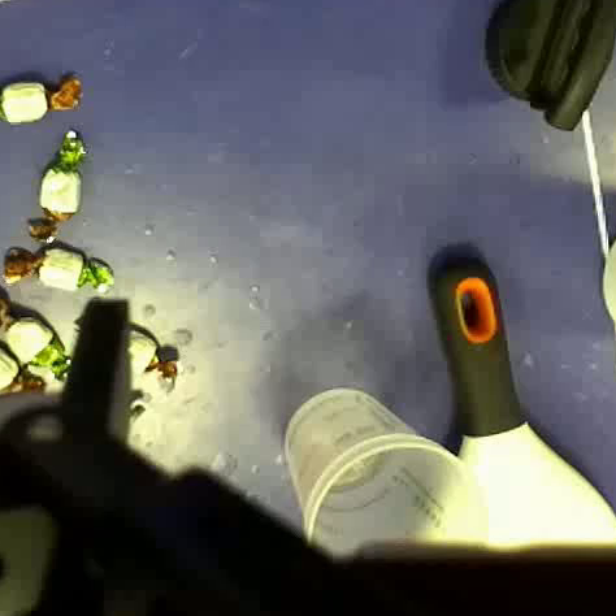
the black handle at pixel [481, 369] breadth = 0.037 m
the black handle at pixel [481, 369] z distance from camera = 0.560 m
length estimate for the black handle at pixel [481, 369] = 0.111 m
